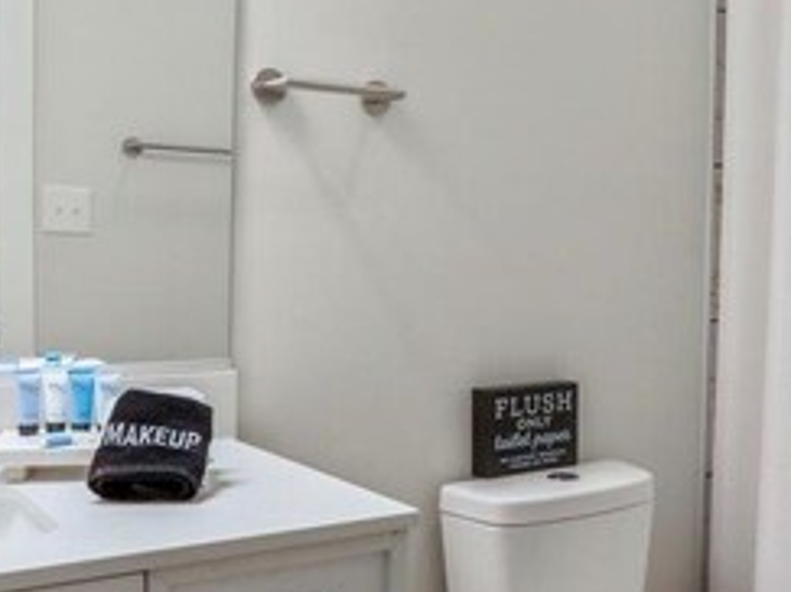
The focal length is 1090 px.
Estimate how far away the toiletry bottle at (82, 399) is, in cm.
138.2
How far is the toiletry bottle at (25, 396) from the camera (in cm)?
137.1
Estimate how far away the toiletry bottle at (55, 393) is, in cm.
136.1
